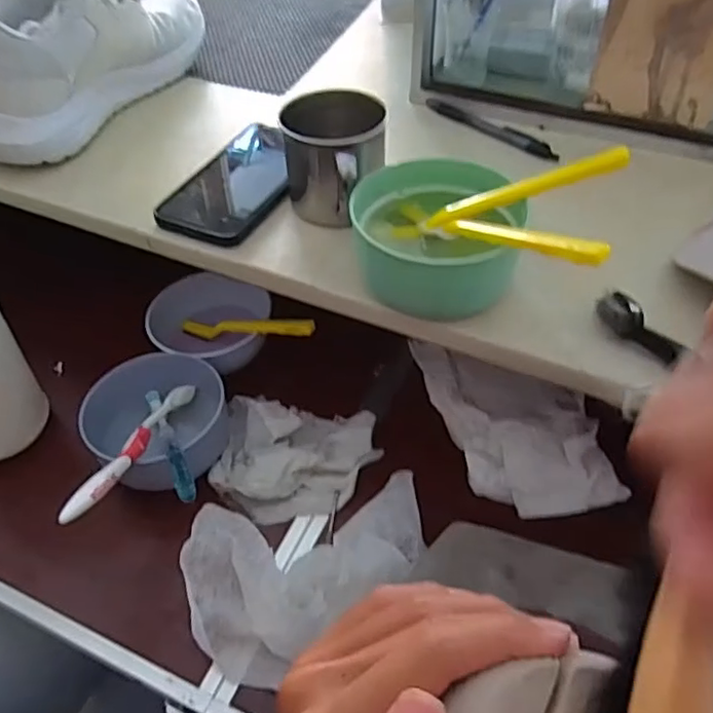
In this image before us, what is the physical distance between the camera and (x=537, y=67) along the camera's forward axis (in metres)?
0.645

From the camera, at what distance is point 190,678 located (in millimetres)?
399

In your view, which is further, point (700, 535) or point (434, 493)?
point (434, 493)

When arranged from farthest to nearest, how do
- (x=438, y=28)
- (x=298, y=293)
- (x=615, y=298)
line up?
(x=438, y=28), (x=298, y=293), (x=615, y=298)

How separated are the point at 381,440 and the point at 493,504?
0.104 meters

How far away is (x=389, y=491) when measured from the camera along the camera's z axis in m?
0.483

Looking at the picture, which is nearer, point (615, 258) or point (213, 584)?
point (213, 584)

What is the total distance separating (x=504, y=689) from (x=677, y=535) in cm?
7.1

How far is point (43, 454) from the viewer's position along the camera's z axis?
53.4 centimetres

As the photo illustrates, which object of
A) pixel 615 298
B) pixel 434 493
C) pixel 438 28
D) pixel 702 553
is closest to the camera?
pixel 702 553

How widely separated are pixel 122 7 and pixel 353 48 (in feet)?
0.800

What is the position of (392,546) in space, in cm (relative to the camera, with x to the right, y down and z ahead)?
(2.6, 13.4, 44.4)

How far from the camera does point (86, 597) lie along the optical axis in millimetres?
454

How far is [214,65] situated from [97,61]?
144 millimetres

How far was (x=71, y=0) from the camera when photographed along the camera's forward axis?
1.661 feet

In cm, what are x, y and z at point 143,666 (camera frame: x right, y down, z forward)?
(-14.1, 20.5, 41.5)

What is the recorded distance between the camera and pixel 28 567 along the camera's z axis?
1.543 feet

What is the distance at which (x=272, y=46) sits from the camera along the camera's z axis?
681 millimetres

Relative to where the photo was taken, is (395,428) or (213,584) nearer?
(213,584)

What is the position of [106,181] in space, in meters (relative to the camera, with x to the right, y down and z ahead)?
(-0.214, -0.150, 0.536)

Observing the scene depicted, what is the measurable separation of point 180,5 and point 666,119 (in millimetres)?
479

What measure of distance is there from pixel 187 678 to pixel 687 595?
0.328m

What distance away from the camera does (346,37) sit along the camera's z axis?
27.47 inches
